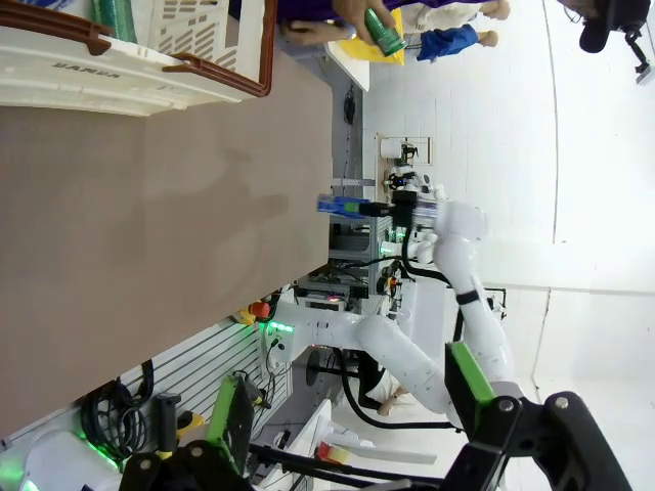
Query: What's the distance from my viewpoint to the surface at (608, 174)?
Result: Around 129.4 in
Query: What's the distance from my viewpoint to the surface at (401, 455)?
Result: Around 45.2 in
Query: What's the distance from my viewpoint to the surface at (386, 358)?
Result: Around 38.0 in
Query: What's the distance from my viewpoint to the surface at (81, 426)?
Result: Around 18.2 in
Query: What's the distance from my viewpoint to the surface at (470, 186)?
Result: Around 157.6 in
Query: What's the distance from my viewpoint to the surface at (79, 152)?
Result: Around 14.3 in
